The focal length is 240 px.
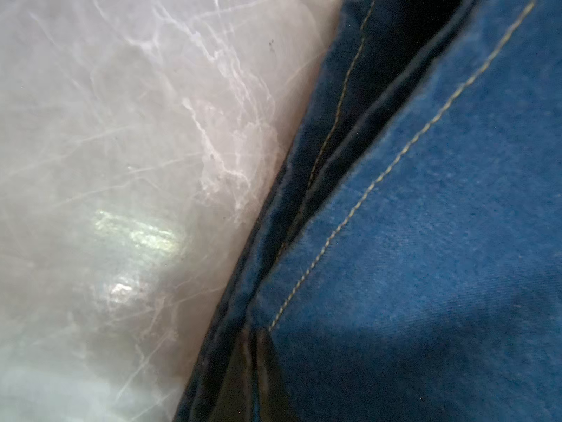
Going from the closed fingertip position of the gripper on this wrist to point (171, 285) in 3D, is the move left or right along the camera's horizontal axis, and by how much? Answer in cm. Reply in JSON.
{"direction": "left", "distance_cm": 3.5}

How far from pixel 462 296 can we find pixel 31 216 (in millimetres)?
169

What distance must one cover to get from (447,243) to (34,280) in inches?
6.17

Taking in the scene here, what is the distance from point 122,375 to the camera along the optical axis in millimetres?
94

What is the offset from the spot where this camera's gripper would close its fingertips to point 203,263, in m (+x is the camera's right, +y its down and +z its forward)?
(-0.022, -0.028, 0.004)

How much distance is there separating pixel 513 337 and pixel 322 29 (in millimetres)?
142

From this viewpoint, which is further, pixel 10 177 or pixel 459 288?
pixel 459 288

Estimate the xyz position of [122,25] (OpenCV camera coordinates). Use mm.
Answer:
(-58, -64, 80)

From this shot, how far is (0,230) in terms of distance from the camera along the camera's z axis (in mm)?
75

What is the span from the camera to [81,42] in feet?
0.251

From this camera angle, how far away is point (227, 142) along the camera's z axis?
3.76 inches

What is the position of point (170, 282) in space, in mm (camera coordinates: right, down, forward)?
(-47, 28, 95)

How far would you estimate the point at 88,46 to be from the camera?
0.077 meters

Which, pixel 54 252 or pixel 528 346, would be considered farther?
pixel 528 346

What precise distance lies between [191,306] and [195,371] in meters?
0.027

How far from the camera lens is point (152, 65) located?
8.4cm

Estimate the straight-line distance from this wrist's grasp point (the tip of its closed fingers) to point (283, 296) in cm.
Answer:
2.1

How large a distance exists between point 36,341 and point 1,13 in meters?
0.112

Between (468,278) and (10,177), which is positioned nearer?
(10,177)

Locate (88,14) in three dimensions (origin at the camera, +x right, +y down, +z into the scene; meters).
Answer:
(-0.069, -0.066, 0.076)

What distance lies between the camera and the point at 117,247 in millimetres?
88

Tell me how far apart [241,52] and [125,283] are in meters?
0.099

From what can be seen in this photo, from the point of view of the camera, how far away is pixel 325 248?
0.097 meters

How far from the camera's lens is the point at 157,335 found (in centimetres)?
9.6
